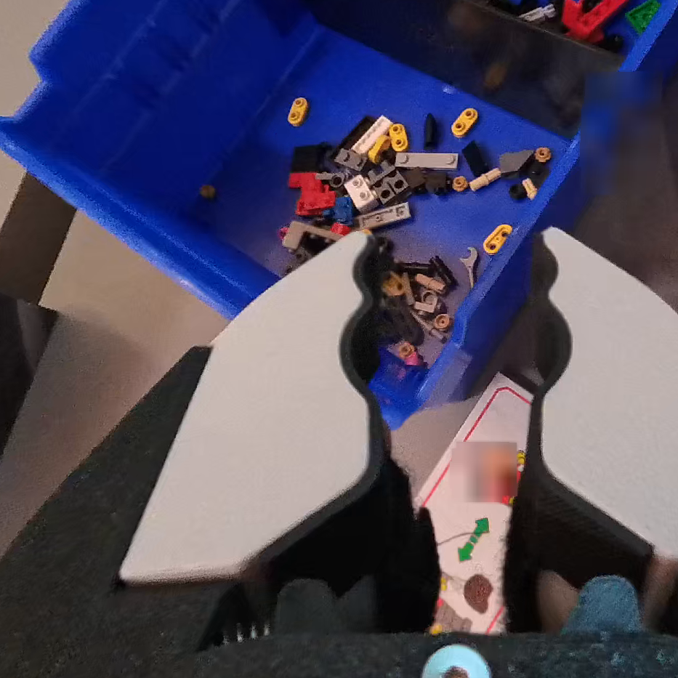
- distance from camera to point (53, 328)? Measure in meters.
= 0.350
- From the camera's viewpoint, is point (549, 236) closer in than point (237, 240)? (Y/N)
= Y
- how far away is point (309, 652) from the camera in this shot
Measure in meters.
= 0.057
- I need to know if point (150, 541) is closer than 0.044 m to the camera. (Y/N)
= N
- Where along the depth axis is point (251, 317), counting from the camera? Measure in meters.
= 0.105
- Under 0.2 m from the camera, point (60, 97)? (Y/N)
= N
